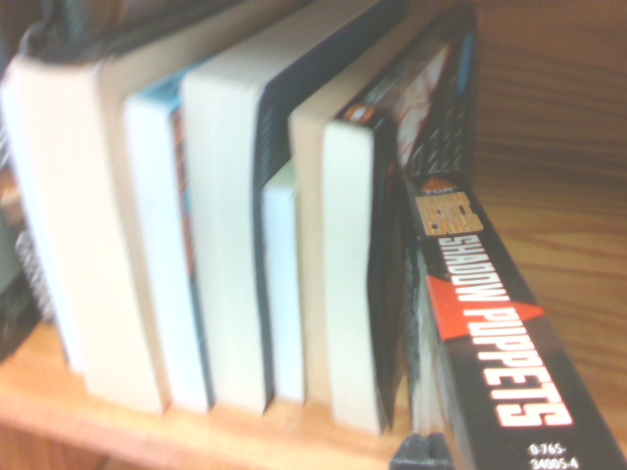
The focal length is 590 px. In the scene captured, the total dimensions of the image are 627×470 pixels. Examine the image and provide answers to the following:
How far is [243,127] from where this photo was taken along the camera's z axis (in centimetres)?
18.3

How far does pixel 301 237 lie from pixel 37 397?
5.34 inches

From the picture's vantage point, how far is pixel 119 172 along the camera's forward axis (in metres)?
0.193

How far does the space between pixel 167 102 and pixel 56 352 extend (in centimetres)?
14.4

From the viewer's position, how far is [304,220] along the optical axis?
0.202 meters

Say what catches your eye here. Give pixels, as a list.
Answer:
- black paperback (480, 323)

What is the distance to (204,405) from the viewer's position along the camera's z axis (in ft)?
0.777

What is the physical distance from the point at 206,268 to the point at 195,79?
0.220 feet

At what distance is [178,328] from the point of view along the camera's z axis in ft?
0.740

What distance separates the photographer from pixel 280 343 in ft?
0.752

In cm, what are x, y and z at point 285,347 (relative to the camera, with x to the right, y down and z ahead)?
(-1.1, 4.6, 22.9)

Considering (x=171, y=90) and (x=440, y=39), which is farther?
(x=440, y=39)

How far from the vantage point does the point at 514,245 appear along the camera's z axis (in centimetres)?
33.7

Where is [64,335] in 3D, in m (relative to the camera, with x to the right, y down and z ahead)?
(-0.101, 0.043, 0.241)

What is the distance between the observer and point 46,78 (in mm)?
180

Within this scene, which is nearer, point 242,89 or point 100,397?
point 242,89

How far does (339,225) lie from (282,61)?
0.200ft
